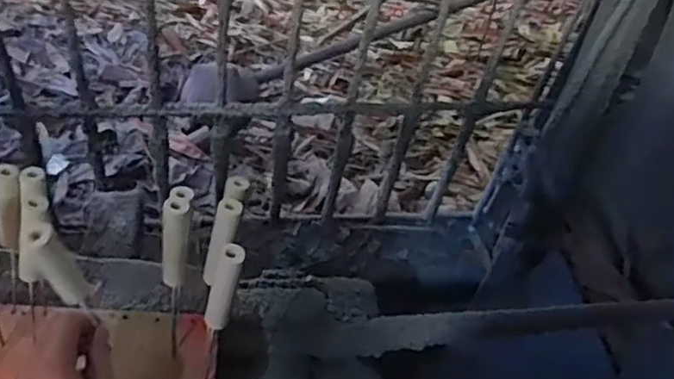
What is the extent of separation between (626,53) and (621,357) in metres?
0.429

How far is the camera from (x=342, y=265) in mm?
1360

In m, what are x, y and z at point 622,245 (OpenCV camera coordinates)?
(0.427, 0.083, 1.056)

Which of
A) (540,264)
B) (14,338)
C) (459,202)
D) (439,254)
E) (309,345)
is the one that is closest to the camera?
(14,338)

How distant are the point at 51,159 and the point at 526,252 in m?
1.480

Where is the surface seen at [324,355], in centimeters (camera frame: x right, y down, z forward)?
(-1.7, 18.9, 76.7)

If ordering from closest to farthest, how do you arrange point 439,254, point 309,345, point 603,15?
point 309,345 → point 603,15 → point 439,254

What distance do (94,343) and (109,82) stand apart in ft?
7.124

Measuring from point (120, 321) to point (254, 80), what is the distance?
72.99 inches

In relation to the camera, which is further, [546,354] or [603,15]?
[546,354]

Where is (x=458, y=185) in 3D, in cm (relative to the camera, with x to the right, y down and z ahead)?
(47.7, -2.0, 270.7)

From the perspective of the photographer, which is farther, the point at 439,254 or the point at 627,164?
the point at 439,254

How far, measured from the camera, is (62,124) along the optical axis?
2.188m

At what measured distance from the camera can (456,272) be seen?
1.389 metres

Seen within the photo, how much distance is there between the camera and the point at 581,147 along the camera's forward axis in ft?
3.469

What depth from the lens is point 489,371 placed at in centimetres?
135.1

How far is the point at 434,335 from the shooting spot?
2.576 feet

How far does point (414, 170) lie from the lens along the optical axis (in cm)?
273.3

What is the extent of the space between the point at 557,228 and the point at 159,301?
30.37 inches

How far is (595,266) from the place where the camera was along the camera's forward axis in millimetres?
1124

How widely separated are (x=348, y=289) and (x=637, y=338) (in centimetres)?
44.1

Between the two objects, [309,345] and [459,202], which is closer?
[309,345]

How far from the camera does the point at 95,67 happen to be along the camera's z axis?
2.531 metres
